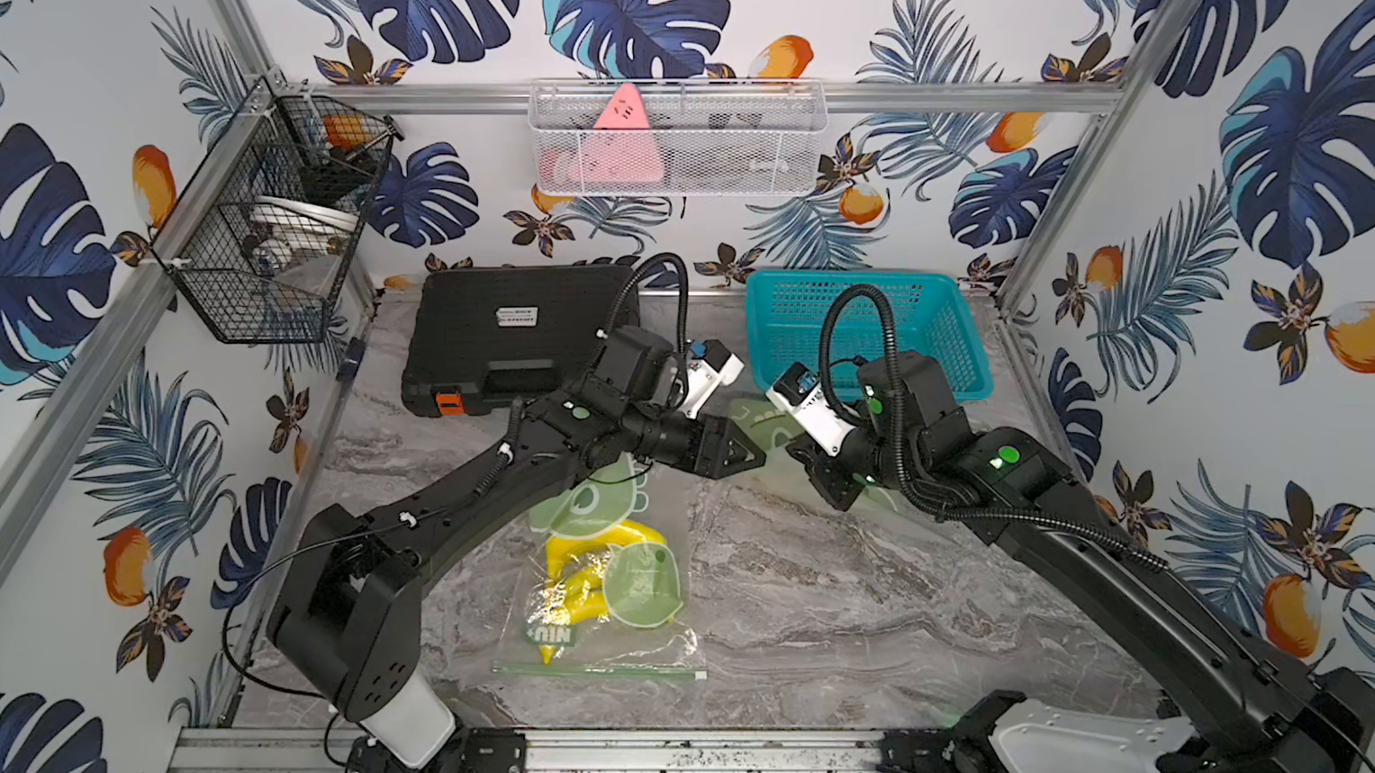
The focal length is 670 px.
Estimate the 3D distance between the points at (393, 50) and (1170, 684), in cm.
105.9
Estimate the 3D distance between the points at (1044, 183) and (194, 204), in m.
1.21
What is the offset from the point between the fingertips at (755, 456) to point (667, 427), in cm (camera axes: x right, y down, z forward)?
-10.2, -3.9, -7.3
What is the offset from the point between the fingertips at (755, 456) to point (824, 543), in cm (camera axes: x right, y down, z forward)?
12.2, 14.3, 16.6
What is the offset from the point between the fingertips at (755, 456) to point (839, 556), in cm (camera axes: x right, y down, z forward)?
14.2, 15.9, 16.1
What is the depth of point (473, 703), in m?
0.81
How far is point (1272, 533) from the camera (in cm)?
72.2
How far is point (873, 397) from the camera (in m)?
0.57
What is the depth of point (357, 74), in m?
0.95
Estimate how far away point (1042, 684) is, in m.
0.82
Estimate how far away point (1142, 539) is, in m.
0.93
